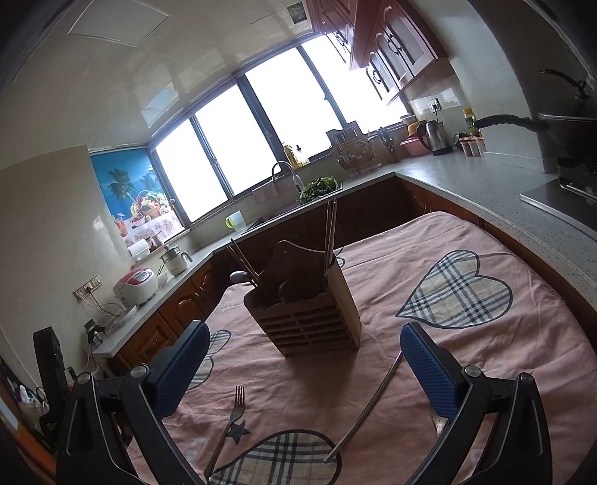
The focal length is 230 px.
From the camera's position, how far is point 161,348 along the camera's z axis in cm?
99.7

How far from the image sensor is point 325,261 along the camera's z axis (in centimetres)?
33.6

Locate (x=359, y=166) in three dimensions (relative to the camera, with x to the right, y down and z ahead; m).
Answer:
(0.421, -0.680, 1.615)

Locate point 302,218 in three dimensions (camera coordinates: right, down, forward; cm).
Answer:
(-0.9, -24.3, 147.6)

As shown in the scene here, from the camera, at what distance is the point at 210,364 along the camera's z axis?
1.457ft

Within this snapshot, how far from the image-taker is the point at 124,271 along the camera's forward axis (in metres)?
1.385

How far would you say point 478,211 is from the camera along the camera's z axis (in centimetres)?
41.9

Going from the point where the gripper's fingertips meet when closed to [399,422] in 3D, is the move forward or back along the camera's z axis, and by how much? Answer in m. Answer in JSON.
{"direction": "forward", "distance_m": 0.060}

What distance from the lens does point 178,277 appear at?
4.602 feet

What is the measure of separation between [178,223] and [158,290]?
1238 mm

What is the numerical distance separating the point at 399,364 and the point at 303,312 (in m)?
0.155

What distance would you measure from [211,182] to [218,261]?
102.8 cm

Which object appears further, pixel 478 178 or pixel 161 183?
pixel 161 183

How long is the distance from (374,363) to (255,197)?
193.2 cm

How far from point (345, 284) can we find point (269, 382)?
20.8 centimetres

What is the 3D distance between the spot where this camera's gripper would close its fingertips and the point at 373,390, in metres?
0.201

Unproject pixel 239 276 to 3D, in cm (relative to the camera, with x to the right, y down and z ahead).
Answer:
(-10.8, 3.4, 37.5)

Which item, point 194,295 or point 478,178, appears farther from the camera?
point 194,295

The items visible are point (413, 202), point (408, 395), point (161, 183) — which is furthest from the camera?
point (161, 183)

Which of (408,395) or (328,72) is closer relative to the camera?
(408,395)

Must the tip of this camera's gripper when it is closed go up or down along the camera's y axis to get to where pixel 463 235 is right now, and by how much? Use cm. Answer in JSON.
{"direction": "up", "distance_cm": 8.3}

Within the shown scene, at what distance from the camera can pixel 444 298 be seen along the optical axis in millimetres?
320

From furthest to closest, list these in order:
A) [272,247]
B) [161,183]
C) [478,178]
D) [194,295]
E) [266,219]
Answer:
[161,183], [266,219], [272,247], [194,295], [478,178]

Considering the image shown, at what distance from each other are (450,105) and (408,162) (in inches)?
20.49

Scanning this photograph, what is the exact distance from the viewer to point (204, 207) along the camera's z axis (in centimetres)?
235.9

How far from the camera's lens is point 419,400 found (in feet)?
0.655

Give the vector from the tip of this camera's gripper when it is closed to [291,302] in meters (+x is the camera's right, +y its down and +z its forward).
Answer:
(-0.018, 0.029, 0.194)
